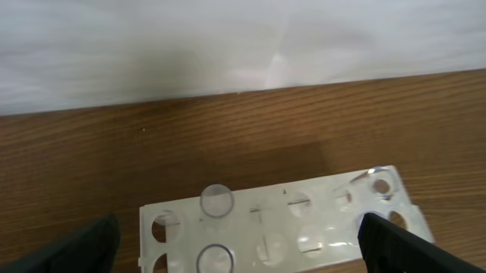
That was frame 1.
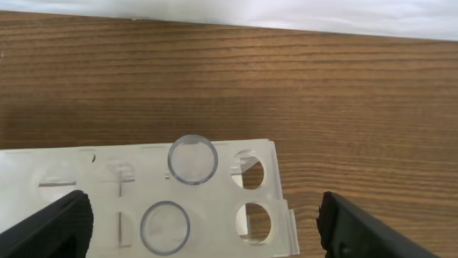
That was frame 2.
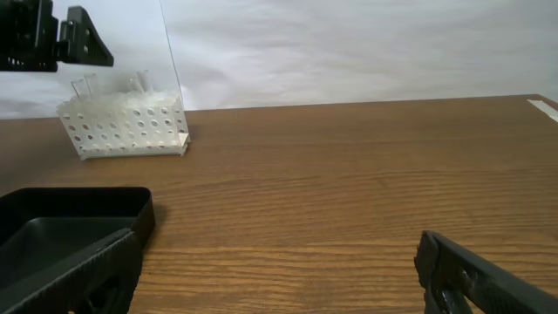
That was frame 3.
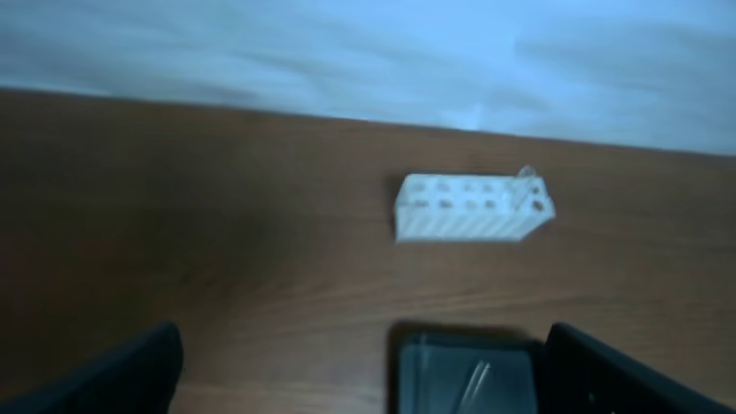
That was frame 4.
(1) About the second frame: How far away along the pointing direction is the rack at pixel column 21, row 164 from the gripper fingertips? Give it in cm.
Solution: 3.0 centimetres
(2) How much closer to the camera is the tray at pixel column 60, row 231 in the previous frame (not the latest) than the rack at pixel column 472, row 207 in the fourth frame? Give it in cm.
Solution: 11.0 centimetres
